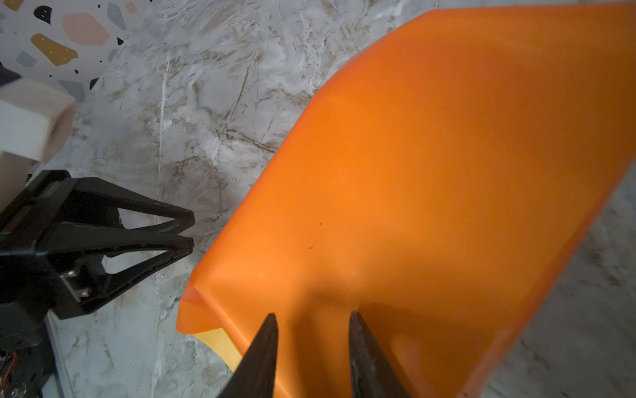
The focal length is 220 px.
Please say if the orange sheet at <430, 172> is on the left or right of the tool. right
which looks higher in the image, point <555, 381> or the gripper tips the gripper tips
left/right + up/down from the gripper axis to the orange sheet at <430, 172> right: 1.9 in and up: 2.1 in
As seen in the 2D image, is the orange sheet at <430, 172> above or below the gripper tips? above
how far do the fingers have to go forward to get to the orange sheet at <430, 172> about 1.1 in
